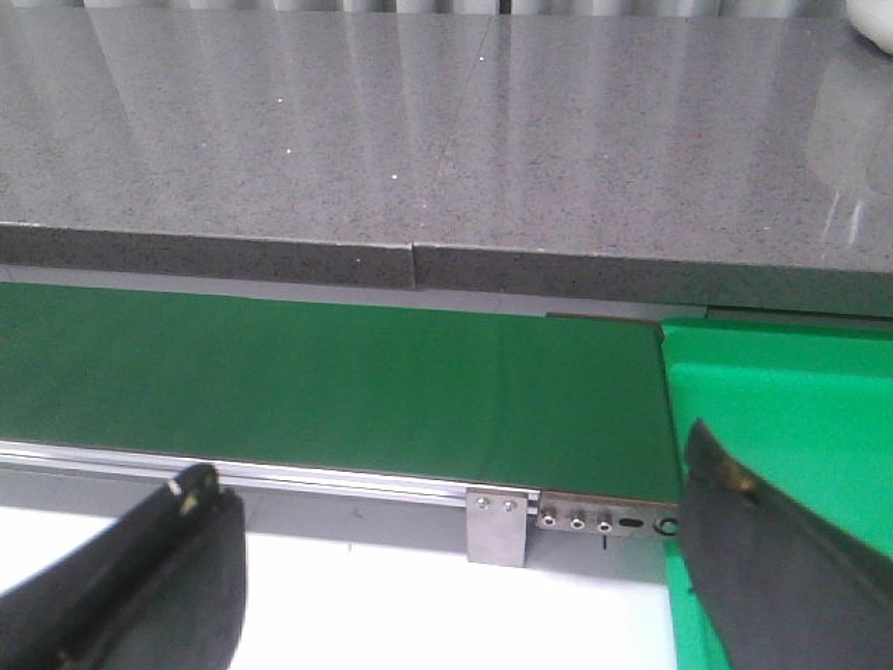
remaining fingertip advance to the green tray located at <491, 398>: 28.3 centimetres.
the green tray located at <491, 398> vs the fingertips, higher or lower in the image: Higher.
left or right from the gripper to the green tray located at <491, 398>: Right.
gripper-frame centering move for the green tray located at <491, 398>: Right by 2.6 centimetres; down by 12.4 centimetres.
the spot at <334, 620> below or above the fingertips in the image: Below.
